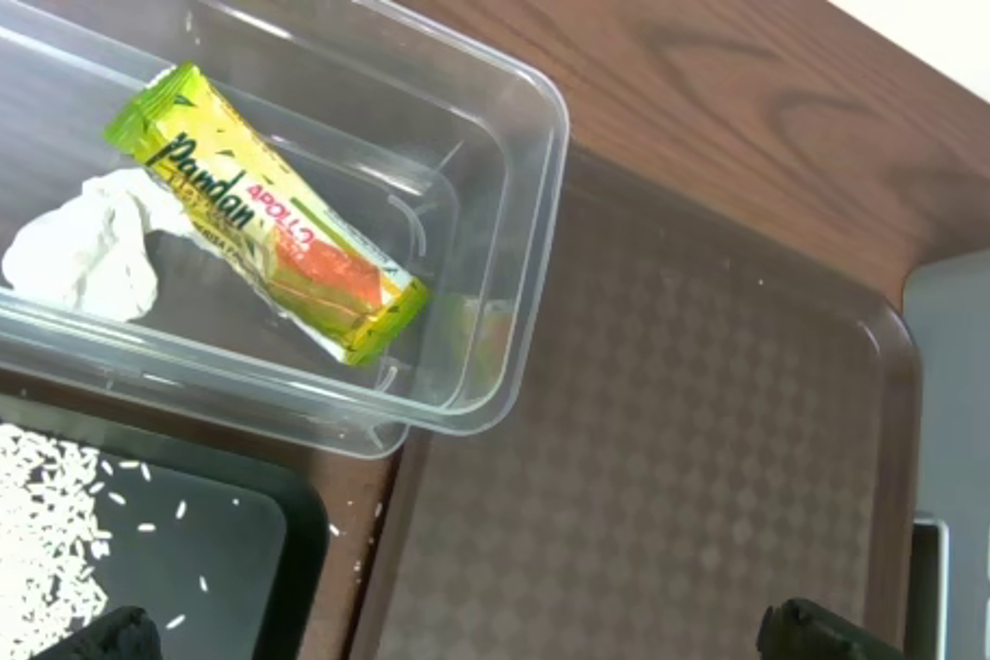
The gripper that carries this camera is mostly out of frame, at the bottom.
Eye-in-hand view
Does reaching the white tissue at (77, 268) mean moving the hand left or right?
left
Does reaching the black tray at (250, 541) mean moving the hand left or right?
left
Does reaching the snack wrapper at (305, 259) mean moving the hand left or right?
left
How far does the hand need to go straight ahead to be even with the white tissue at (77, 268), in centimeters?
16.9
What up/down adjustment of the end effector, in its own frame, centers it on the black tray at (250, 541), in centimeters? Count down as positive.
10.9
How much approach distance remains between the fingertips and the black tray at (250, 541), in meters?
0.160
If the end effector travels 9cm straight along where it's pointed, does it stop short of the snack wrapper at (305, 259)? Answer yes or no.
Yes
